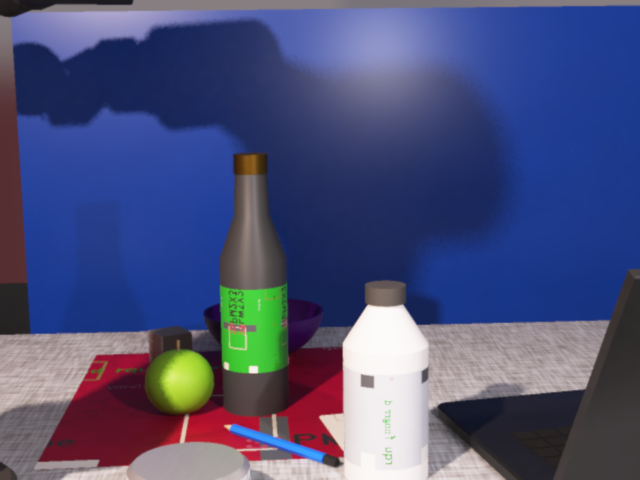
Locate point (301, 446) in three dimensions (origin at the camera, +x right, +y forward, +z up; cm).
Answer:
(-1.5, 79.8, -16.4)

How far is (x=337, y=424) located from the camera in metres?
0.87

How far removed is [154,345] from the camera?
1053mm

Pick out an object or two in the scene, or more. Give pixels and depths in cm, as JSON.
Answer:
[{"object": "pencil", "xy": [284, 445], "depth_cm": 80.5}]

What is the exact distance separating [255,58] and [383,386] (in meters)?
0.73

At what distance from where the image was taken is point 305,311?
113.5 cm

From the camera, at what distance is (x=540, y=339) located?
113.8 cm

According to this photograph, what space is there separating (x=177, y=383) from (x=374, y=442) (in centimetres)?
22.0

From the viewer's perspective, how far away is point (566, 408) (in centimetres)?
86.6

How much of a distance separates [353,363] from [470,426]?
154mm

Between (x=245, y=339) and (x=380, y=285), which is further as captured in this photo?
(x=245, y=339)

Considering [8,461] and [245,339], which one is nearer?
[8,461]

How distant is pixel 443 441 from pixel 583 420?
0.726 feet

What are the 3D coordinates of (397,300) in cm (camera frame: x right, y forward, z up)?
(5.6, 72.7, -4.4)

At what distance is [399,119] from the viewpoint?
1.37m

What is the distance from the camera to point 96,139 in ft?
4.45

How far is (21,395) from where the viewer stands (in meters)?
0.96

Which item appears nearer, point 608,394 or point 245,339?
point 608,394
